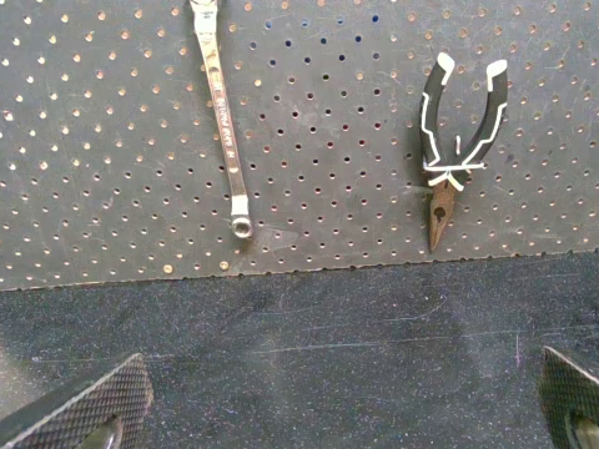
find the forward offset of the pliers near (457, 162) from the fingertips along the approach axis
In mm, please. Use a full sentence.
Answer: Along the tool axis, the pliers near (457, 162) sits beyond the tool tip by 254 mm.
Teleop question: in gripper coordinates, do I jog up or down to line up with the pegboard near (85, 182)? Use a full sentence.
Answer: In the gripper's frame, pointing straight at the pegboard near (85, 182) requires the gripper to move down.
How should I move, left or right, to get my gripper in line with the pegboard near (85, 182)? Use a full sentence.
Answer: To bring the tool in line with the pegboard near (85, 182), nudge it left.
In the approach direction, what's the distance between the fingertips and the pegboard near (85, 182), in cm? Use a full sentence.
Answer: The remaining forward travel before the fingers are even with the pegboard near (85, 182) is 23.2 cm.
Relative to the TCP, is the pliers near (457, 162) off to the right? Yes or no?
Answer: Yes.
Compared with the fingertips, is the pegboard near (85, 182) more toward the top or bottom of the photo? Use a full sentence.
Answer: The pegboard near (85, 182) is closer to the top edge than the fingertips.
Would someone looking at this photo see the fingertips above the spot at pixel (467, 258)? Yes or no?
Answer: No.
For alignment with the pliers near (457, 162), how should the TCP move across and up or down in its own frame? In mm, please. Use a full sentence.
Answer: In the gripper's frame, pointing the fingers straight at the pliers near (457, 162) calls for a shift of 85 mm to the right and 27 mm down.
